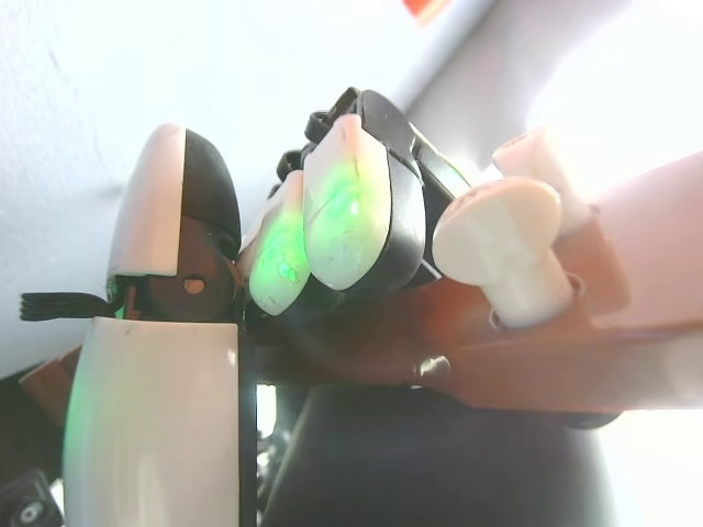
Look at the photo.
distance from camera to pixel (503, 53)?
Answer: 14.6 in.
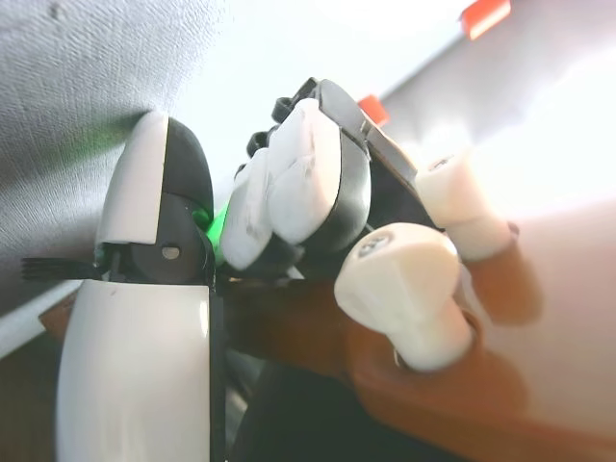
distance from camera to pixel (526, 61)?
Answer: 13.4 in.
